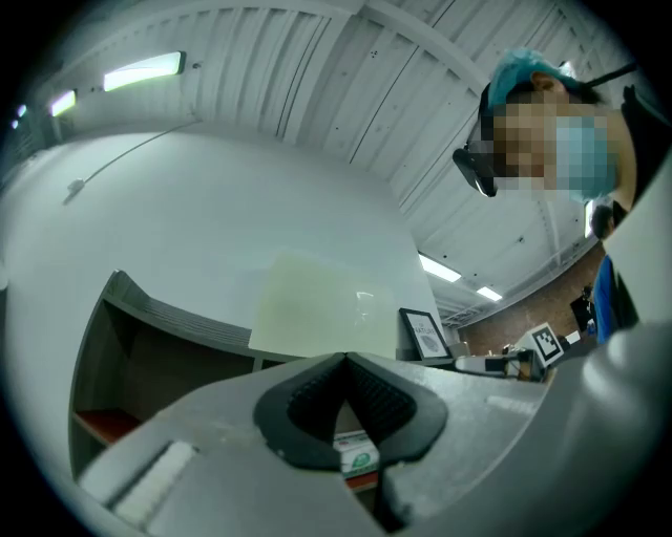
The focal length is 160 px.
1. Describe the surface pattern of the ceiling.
The ceiling is white with raised parallel ridges running across it.
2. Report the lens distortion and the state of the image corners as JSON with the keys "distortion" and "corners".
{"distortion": "strong fisheye curvature", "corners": "dark"}
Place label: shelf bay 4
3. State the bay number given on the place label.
Bay 4
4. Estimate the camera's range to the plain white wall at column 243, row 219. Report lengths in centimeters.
47.8 centimetres.
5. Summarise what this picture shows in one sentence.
A fisheye view past black gripper jaws shows a grey shelf unit against a white wall, with a person in a blue hair cover and face mask leaning in at the upper right.
